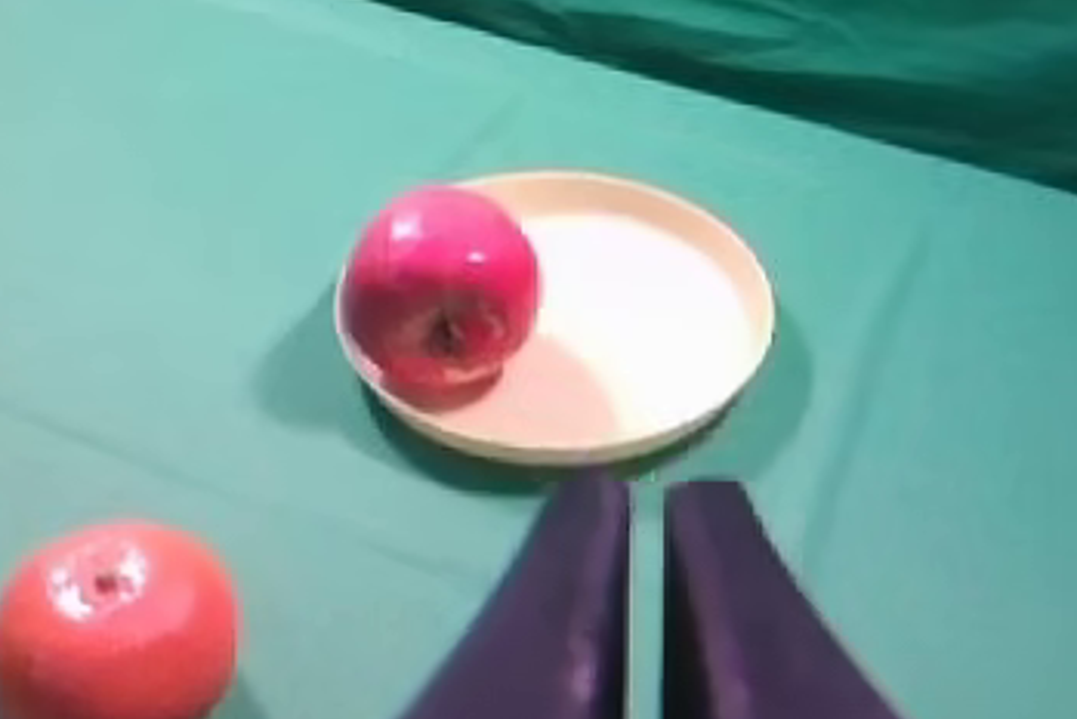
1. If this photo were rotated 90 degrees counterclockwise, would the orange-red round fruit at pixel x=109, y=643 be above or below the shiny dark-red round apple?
below
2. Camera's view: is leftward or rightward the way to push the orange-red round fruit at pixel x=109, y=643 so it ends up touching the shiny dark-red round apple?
rightward
